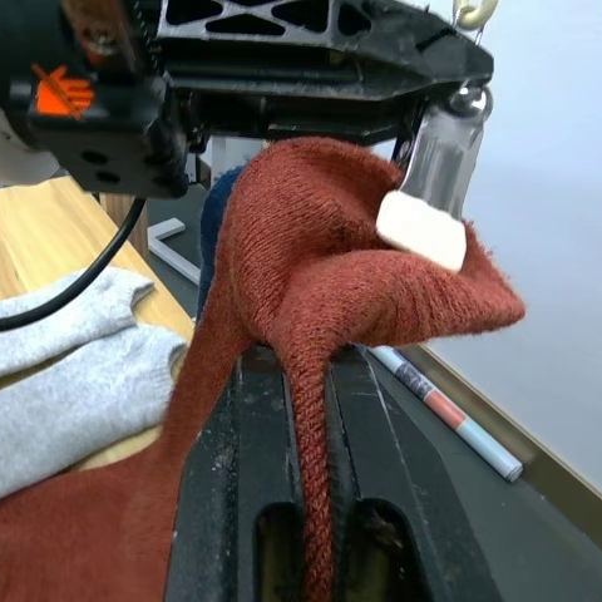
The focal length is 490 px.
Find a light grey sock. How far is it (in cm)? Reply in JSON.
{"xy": [9, 439], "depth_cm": 27.5}
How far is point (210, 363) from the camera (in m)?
0.114
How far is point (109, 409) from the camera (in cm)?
29.7
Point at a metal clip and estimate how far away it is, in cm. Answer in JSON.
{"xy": [447, 143], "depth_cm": 10.2}
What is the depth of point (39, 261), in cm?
43.0
